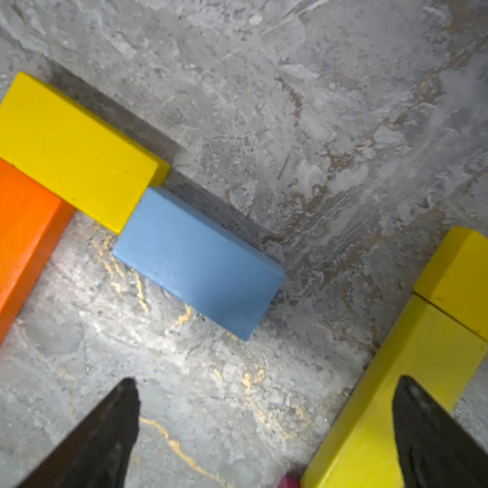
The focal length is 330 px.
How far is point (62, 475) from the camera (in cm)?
6.2
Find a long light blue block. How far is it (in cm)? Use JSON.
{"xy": [173, 244], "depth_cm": 12.3}
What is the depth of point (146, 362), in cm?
14.2
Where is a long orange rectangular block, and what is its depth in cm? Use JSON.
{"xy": [15, 221], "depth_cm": 12.5}
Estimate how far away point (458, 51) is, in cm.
13.5
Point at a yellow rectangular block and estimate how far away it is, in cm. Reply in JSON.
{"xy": [474, 280], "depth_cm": 12.3}
